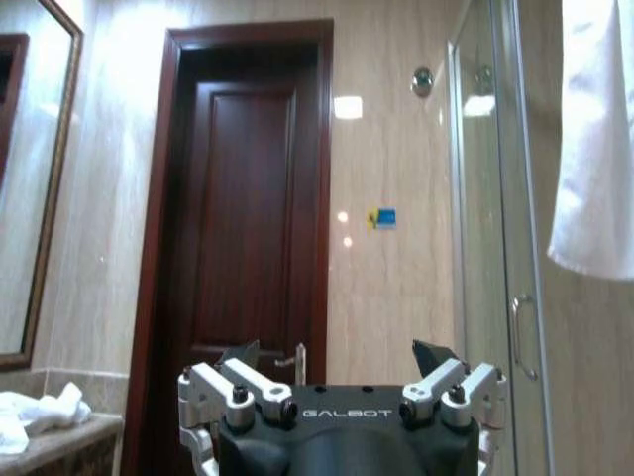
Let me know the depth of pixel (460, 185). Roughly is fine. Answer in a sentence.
The distance between the camera and pixel (460, 185) comes out to 4 ft.
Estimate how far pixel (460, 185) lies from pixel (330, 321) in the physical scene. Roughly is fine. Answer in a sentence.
The vector from pixel (330, 321) to pixel (460, 185) has a length of 2 ft.
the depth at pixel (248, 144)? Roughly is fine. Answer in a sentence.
In this image, the depth of pixel (248, 144) is roughly 5 ft.
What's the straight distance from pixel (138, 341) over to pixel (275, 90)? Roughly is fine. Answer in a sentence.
Pixel (138, 341) and pixel (275, 90) are 4 ft apart.
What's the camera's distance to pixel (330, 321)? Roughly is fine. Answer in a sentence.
Pixel (330, 321) has a depth from the camera of 4 ft.
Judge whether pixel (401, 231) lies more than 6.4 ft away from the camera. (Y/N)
N
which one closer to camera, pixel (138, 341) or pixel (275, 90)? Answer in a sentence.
Depth-wise, of pixel (138, 341) and pixel (275, 90), the nearer is pixel (138, 341).
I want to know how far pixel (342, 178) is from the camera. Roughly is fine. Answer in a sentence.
The distance between the lens and pixel (342, 178) is 5 ft.
